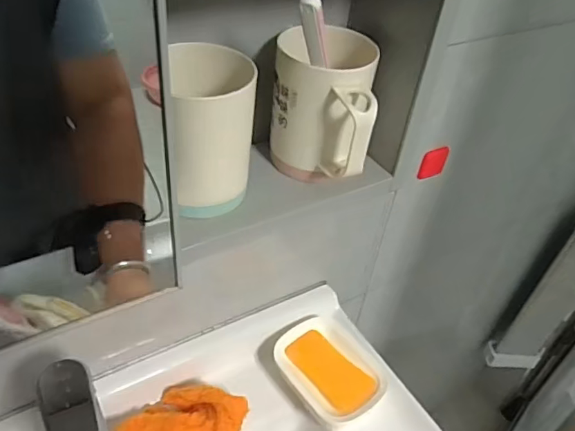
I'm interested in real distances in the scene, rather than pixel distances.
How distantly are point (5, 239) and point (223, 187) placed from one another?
38.6 cm

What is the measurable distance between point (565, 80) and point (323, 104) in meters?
0.851

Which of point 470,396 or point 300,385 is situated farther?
point 470,396

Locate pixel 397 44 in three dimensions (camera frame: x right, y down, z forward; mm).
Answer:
(89, -139, 418)

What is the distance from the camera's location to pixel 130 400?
60.1cm

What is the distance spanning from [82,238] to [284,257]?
0.264m

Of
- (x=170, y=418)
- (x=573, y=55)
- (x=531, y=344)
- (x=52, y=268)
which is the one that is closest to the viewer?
(x=170, y=418)

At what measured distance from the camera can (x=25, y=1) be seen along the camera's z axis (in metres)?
0.582

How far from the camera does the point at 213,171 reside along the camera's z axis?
38.7 centimetres

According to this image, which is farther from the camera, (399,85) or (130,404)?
(130,404)

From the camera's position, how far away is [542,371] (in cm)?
145.4

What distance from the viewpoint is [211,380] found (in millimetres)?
650

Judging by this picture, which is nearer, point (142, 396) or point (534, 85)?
point (142, 396)

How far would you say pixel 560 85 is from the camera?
105.1 centimetres

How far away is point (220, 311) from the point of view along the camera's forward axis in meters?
0.677

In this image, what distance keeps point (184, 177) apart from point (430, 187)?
1.407 feet

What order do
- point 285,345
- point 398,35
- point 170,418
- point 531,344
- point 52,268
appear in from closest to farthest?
point 398,35, point 170,418, point 285,345, point 52,268, point 531,344

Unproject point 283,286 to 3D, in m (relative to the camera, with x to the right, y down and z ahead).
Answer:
(-0.005, 0.098, 0.715)

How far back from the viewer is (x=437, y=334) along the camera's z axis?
4.587ft

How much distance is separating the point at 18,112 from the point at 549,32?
3.240ft

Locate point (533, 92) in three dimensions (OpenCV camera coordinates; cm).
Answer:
(53.0, -26.4, 110.9)

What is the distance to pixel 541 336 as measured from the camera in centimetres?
137.9

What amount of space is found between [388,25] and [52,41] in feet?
1.400
